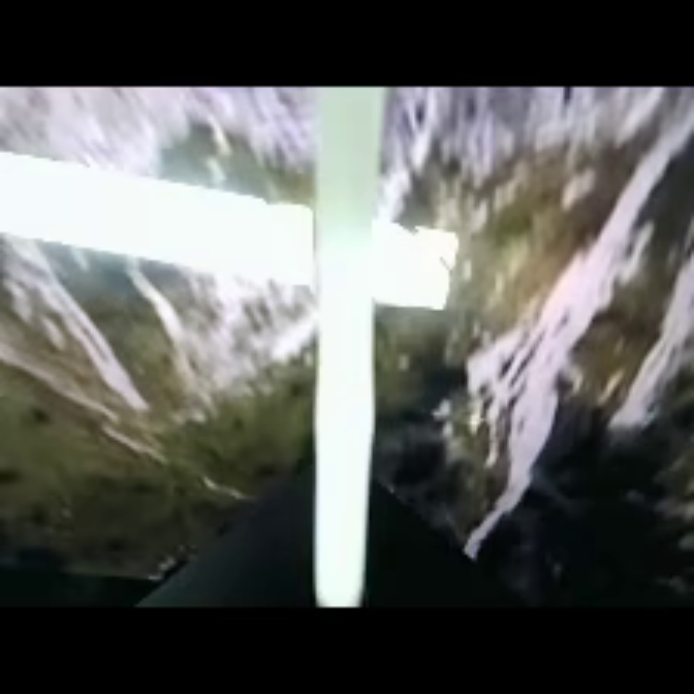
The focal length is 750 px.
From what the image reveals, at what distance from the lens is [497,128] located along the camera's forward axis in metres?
0.197

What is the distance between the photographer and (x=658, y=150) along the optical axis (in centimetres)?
19.8

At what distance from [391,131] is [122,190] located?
74mm

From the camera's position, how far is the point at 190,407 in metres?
0.214

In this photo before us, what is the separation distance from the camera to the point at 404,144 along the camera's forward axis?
0.652 ft

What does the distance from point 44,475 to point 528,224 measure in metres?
0.157

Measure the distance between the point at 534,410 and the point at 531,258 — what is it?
4.4 cm

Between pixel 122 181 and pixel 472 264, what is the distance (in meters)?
0.098

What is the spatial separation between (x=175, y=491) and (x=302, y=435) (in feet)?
0.138

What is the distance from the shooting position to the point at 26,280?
205mm

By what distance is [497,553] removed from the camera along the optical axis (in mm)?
227

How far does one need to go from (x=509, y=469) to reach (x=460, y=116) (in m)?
0.102

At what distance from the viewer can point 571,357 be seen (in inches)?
8.38

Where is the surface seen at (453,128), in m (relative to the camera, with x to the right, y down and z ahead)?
(0.034, -0.061, 0.197)

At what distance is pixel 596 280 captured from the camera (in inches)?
8.16

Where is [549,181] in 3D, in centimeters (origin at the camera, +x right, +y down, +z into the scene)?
(6.1, -4.8, 20.0)

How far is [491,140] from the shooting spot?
19.8 cm

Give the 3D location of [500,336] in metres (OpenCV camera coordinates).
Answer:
(0.050, -0.007, 0.211)
